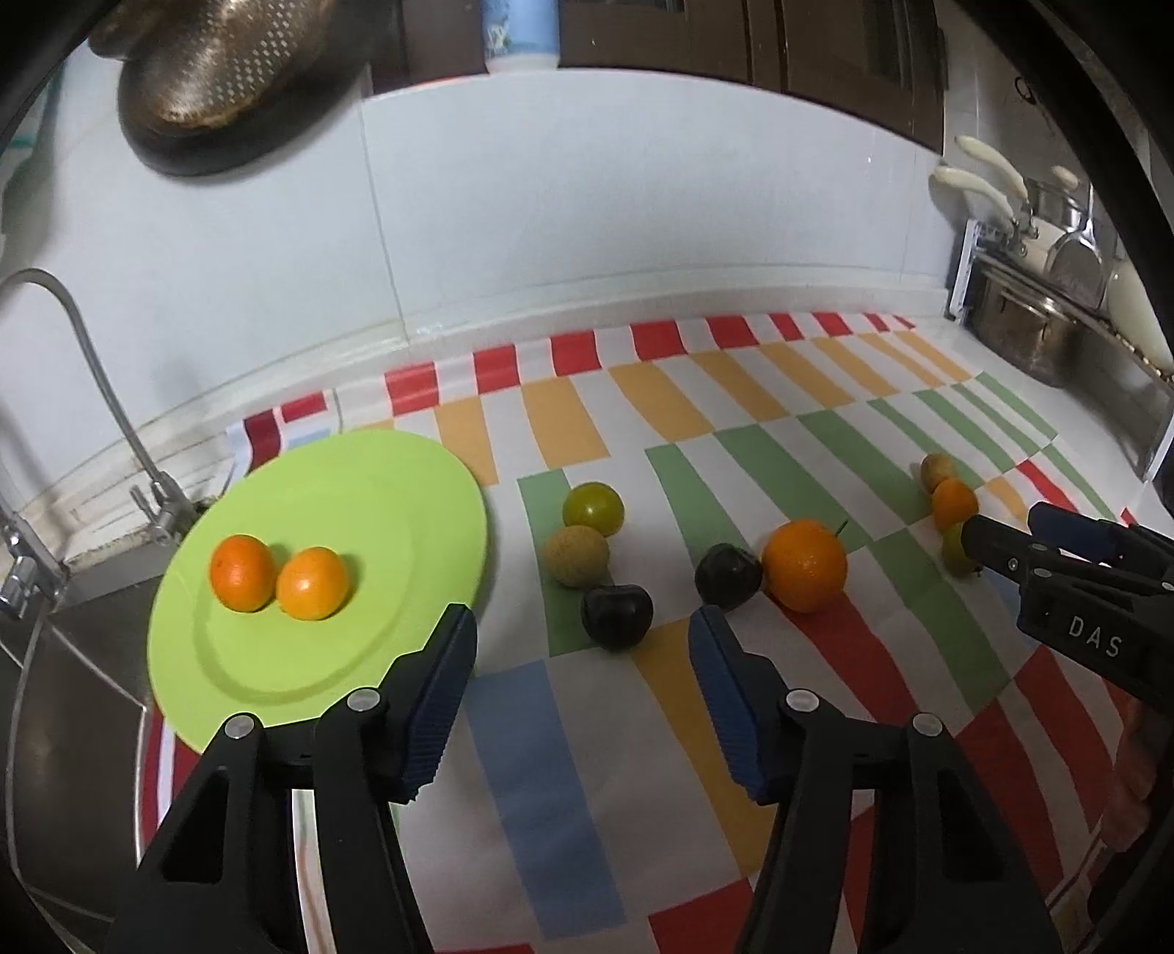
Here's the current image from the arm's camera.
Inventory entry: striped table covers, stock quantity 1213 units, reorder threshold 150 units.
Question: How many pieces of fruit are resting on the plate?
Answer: Two

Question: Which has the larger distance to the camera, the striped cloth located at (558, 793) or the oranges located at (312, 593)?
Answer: oranges

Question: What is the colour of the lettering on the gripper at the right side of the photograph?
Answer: White

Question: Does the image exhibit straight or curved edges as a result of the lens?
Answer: Curved, wide-angle distortion

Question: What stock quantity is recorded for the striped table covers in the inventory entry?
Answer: The recorded stock quantity is 1213 units.

